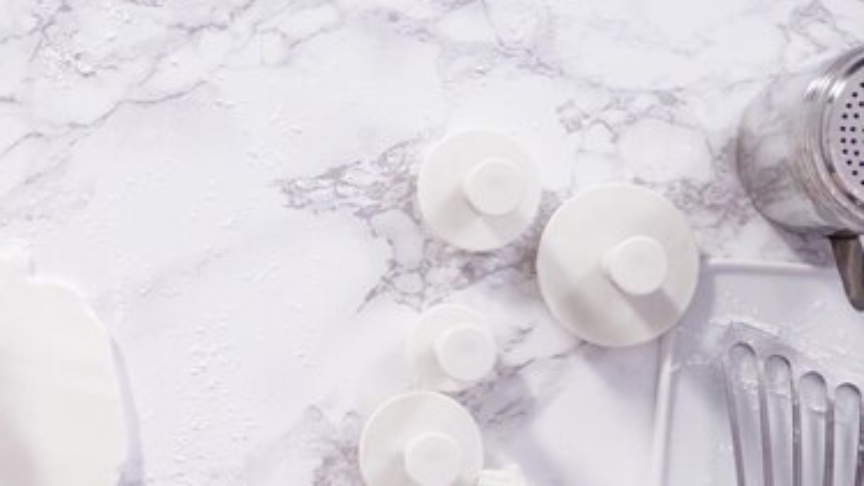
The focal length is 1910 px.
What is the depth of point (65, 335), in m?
0.830
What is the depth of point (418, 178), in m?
0.837
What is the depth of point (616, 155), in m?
0.844
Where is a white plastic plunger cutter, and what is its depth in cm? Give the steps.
Pixel: (618, 266)
Endpoints: (600, 344), (634, 185)
Apparent size = √((634 - 600)² + (344 - 185)²) = 163 px
Real size ≈ 7.0 cm
Distance from the camera = focal length × real size / apparent size = 1910 × 7.0 / 163 = 82.0 cm
